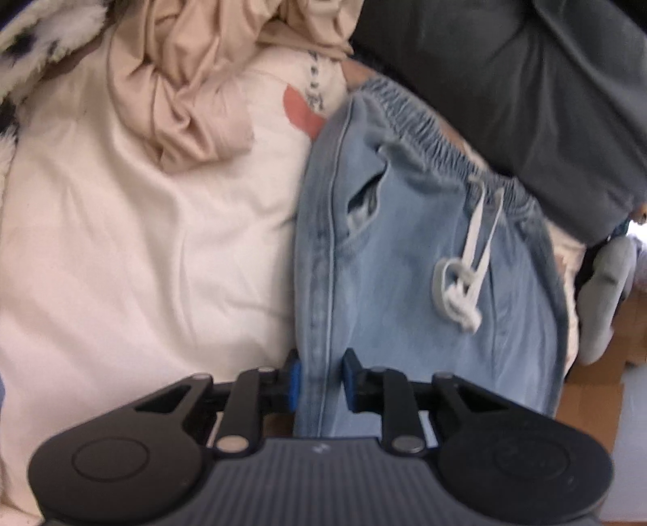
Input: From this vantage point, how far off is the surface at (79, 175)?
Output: 0.103 m
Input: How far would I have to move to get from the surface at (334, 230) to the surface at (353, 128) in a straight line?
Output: 0.077 m
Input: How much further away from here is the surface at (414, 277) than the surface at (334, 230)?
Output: 0.061 m
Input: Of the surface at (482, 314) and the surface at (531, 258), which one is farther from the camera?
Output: the surface at (531, 258)
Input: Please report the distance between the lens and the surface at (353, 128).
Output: 0.175 m
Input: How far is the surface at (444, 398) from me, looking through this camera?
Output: 0.080 m
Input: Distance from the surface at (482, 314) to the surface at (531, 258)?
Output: 0.182 m
